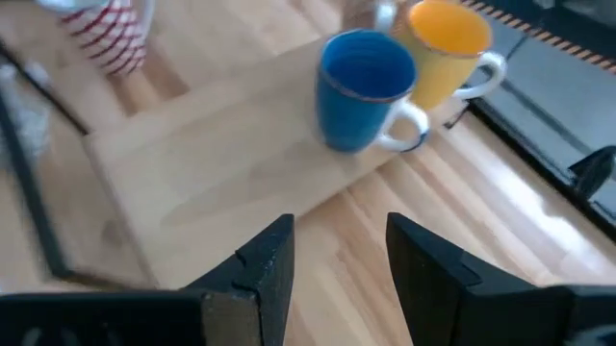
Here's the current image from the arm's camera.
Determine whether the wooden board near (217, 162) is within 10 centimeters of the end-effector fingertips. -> No.
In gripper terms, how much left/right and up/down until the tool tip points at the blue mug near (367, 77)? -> Right: 4.2 centimeters, then up: 3.6 centimeters.
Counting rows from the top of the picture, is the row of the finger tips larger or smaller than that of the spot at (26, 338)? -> Smaller.
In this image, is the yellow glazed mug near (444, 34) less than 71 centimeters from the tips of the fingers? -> Yes.
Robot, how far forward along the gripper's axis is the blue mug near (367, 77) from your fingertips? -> About 22.6 centimeters.
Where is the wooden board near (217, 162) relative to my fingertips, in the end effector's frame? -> Left: 11.1 centimeters, then down: 4.8 centimeters, then forward: 21.3 centimeters.
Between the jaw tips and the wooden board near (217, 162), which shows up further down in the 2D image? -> The jaw tips.
